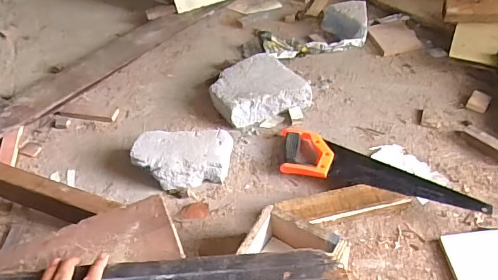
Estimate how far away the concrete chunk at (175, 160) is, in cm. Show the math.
Edge pixels: (130, 161), (230, 158)
True size ~ 22.0 cm
Apparent size = sqrt((230 - 130)**2 + (161 - 158)**2) = 100 px
Focal length ~ 410 px
Depth = focal length * true size / apparent size = 410 * 22.0 / 100 = 90.2 cm
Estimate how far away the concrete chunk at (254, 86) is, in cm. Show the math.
Edge pixels: (213, 106), (302, 77)
True size ~ 23.7 cm
Apparent size = sqrt((302 - 213)**2 + (106 - 77)**2) = 94 px
Depth = focal length * true size / apparent size = 410 * 23.7 / 94 = 103.4 cm
